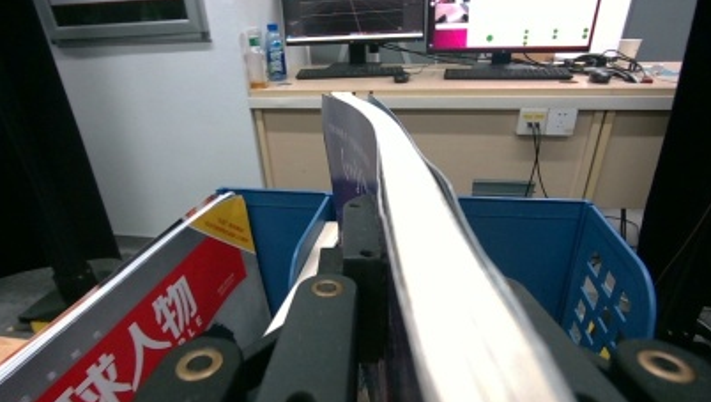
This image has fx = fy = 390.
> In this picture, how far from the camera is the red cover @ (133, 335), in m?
The red cover @ (133, 335) sits about 0.19 m away.
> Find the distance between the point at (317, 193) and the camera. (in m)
About 0.26 m.
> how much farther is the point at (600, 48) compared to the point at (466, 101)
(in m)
Roughly 0.27 m.
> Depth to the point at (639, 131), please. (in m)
Approximately 1.22 m.
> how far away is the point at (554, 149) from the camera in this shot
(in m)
1.29 m.
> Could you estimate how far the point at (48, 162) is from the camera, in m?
It's roughly 1.33 m from the lens.
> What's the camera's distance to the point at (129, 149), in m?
Close to 1.55 m.
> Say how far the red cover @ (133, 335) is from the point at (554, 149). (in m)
approx 1.37 m
